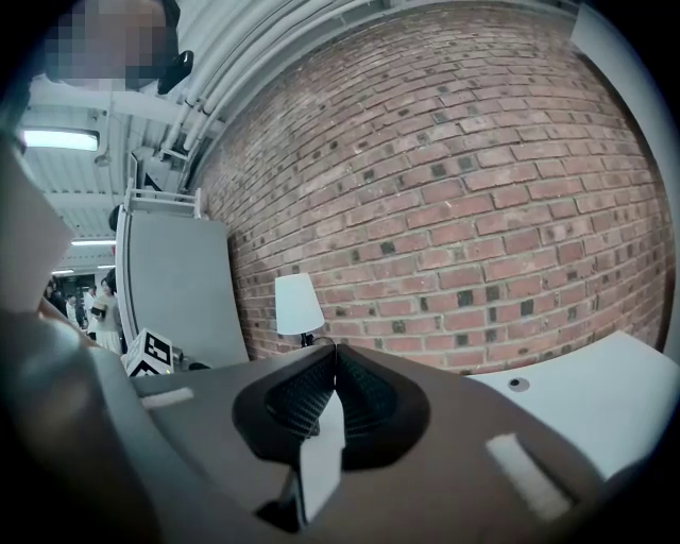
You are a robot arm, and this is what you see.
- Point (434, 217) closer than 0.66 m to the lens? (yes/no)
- Yes.
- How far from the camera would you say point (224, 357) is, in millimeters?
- Approximately 654 mm.
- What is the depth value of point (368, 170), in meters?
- Approximately 0.457 m.
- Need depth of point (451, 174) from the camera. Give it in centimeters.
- Approximately 34.3 cm.
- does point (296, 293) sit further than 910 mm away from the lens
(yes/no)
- No.
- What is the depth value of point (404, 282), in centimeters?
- Approximately 43.0 cm.
